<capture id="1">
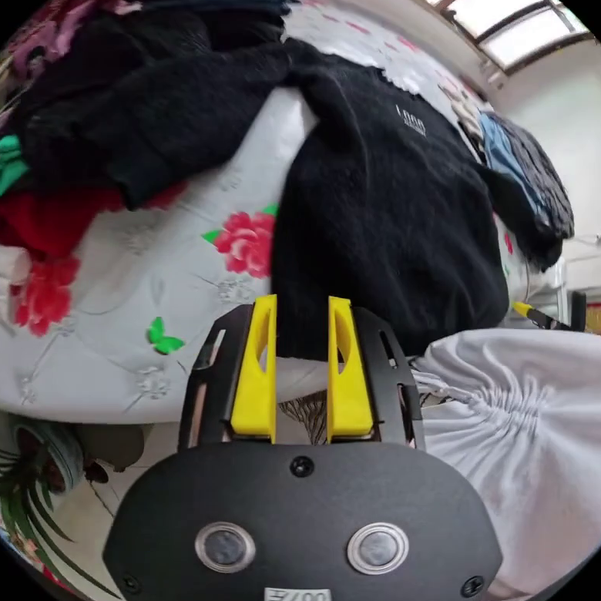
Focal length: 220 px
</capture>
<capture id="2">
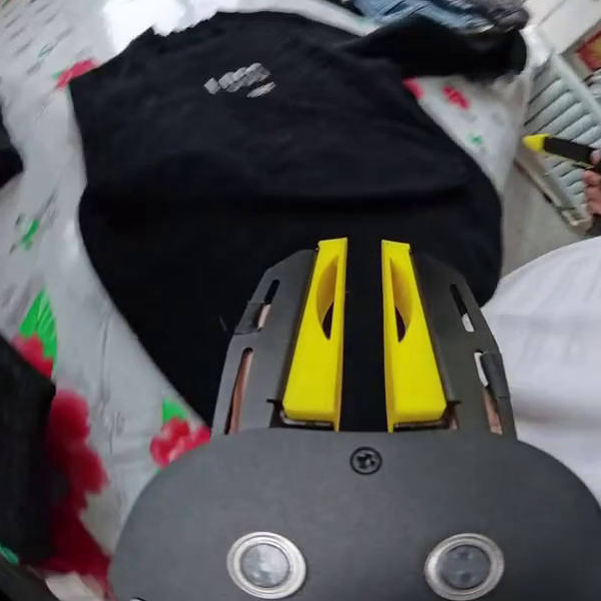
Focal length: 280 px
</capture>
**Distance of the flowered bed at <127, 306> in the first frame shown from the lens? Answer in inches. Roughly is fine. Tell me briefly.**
Maybe 7 in.

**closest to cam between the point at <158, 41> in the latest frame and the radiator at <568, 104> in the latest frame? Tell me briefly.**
Should be the point at <158, 41> in the latest frame.

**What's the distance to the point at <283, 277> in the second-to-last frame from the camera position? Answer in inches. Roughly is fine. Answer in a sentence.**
The depth is 8 in.

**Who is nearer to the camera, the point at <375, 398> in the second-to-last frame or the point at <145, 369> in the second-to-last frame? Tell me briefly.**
The point at <375, 398> in the second-to-last frame, it seems.

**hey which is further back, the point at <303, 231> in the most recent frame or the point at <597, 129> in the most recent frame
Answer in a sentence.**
That's the point at <597, 129> in the most recent frame.

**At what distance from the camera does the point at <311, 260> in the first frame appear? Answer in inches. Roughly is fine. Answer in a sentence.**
I'd estimate 9 in.

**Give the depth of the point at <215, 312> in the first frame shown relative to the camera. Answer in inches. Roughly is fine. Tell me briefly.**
Estimated at 8 in.

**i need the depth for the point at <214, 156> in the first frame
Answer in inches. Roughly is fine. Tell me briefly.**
Looks like 7 in.

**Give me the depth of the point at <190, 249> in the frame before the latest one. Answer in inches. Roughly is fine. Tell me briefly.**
8 in from the camera.

